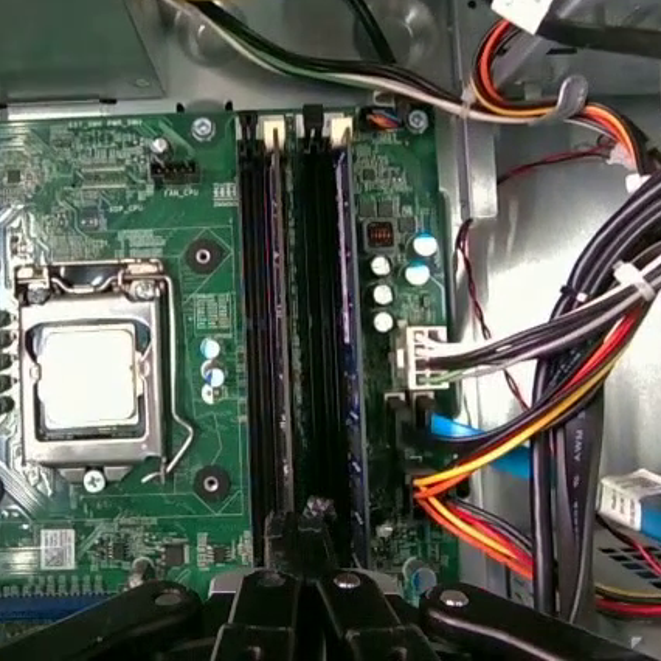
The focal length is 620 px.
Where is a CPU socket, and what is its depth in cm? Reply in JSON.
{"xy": [96, 343], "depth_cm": 20.0}
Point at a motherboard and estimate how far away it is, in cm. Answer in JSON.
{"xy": [48, 393], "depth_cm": 19.9}
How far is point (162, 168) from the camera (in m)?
0.201
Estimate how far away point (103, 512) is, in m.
0.202
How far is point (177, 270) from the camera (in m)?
0.207
